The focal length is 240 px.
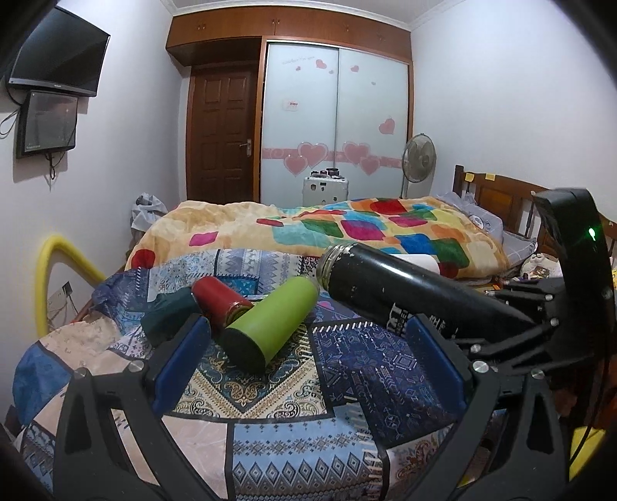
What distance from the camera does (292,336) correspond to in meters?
0.33

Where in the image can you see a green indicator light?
[591, 232]

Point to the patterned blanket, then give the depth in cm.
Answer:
[366, 370], 26.1 cm

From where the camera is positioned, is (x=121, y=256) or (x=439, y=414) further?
(x=121, y=256)

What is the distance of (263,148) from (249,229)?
1605 mm

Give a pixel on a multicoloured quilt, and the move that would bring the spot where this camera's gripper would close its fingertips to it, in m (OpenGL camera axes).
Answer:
(347, 227), offset (0.146, 0.113, -0.760)

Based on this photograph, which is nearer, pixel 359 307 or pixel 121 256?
pixel 359 307

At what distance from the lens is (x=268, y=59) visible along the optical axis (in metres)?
1.68

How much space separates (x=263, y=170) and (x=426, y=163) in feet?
4.80

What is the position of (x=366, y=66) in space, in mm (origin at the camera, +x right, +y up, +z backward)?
(574, 1819, -1803)

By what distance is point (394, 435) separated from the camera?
0.17m

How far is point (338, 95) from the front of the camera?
191.4cm

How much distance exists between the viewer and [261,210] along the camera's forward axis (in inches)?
43.20

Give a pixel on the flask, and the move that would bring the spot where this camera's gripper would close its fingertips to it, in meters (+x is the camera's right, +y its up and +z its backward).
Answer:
(401,289), offset (0.072, 0.003, -0.043)

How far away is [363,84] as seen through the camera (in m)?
1.88

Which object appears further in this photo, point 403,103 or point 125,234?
point 403,103

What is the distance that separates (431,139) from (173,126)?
8.951 feet

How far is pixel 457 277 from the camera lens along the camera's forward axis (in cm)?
79.5

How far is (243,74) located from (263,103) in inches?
33.80

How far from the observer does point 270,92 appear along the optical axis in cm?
183.1

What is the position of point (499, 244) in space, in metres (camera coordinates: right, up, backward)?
(0.933, 0.021, -0.885)
